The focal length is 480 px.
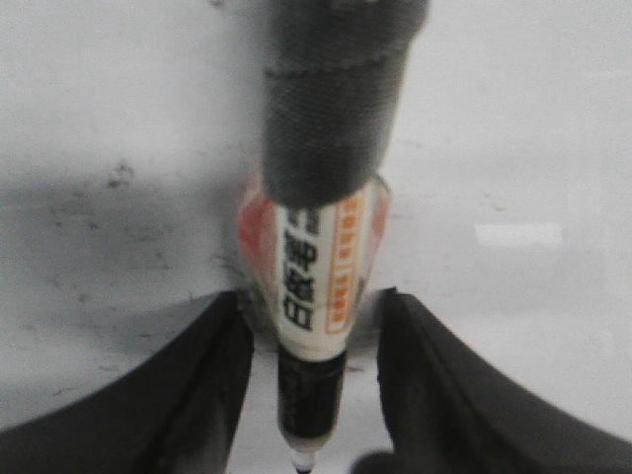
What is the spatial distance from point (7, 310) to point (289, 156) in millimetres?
97

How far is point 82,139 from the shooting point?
0.093m

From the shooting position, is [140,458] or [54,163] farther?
[54,163]

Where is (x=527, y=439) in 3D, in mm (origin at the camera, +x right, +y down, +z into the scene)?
(28, 29, 64)

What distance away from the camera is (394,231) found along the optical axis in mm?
108

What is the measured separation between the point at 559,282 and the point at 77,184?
110 mm

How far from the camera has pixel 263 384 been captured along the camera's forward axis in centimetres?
14.1

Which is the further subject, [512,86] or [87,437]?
[512,86]

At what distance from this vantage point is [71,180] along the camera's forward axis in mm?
99

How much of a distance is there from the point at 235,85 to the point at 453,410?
0.066m

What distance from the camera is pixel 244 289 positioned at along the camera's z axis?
11.8 cm

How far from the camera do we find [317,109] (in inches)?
2.46

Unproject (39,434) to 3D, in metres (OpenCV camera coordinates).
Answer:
(-0.036, 0.028, 0.063)

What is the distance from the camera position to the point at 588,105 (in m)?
0.088

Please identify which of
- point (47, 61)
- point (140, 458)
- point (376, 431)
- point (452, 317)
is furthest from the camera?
point (376, 431)

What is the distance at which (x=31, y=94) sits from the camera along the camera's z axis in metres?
0.088

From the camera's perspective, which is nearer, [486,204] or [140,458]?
[140,458]

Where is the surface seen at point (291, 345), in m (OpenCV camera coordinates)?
(-0.005, 0.025, 0.093)

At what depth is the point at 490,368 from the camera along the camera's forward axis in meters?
0.084

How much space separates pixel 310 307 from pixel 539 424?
1.52 inches

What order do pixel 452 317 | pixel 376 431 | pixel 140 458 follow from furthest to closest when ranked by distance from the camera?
pixel 376 431 → pixel 452 317 → pixel 140 458
